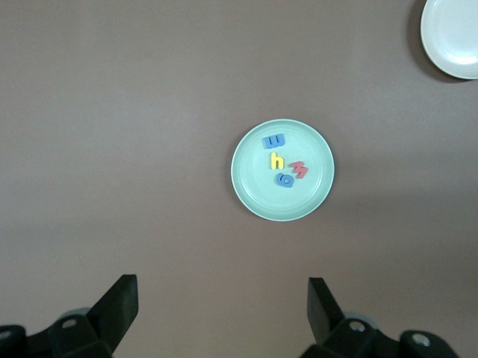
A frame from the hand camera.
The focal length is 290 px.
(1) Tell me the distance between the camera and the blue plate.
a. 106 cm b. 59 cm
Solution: b
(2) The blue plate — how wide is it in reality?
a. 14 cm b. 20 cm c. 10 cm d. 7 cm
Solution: b
